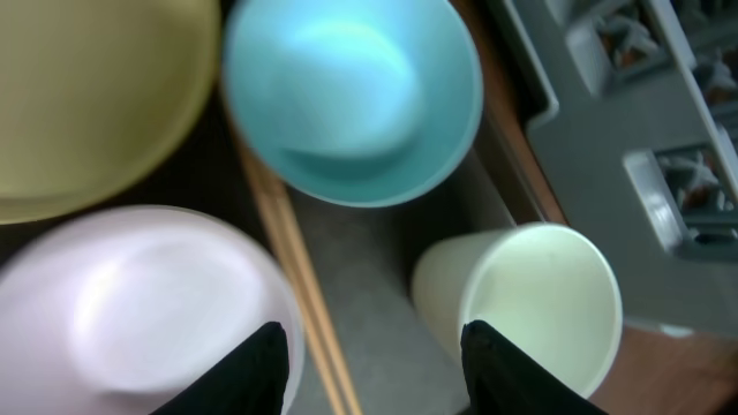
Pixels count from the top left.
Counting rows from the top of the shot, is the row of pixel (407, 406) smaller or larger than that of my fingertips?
larger
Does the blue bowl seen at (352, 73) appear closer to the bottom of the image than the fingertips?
no
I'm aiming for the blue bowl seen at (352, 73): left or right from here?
left
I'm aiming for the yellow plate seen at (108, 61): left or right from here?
left
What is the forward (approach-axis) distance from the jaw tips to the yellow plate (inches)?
5
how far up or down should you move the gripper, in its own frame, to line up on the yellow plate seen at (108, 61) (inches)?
up: 2
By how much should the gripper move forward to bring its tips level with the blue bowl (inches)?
6
